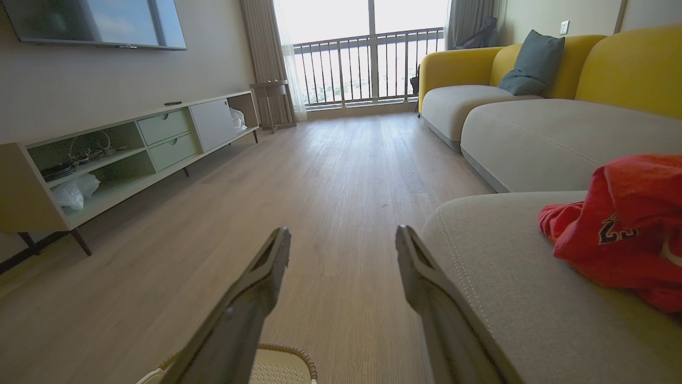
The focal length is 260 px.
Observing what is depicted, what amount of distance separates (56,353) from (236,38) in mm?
3079

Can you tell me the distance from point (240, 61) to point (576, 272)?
11.051 feet

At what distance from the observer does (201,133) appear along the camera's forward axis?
178.7cm

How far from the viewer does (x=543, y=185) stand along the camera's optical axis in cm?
80.8

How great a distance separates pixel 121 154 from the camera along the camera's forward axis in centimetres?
125.3

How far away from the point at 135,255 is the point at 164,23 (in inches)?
65.89

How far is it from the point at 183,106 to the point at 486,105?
1756 millimetres

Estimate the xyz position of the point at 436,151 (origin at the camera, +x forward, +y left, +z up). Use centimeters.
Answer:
(180.2, -65.6, 26.7)

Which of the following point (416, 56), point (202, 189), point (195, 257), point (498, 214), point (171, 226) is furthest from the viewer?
point (416, 56)

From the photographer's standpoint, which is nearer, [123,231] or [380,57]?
[123,231]

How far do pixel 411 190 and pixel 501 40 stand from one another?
8.476 ft

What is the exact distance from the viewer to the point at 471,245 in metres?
0.374

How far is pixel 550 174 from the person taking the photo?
771mm

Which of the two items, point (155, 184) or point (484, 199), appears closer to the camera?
point (484, 199)

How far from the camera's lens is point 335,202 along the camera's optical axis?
4.254 ft

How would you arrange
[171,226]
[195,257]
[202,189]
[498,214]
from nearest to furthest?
1. [498,214]
2. [195,257]
3. [171,226]
4. [202,189]

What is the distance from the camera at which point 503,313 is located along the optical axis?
0.874 feet

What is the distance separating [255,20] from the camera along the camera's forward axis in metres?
3.018

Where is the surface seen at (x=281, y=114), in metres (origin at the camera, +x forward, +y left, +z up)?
(3.263, 0.722, 0.939)

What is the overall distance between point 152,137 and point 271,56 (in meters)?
2.194

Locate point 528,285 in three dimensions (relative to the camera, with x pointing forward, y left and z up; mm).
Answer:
(283, -205, -103)

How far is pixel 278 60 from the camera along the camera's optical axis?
124.39 inches
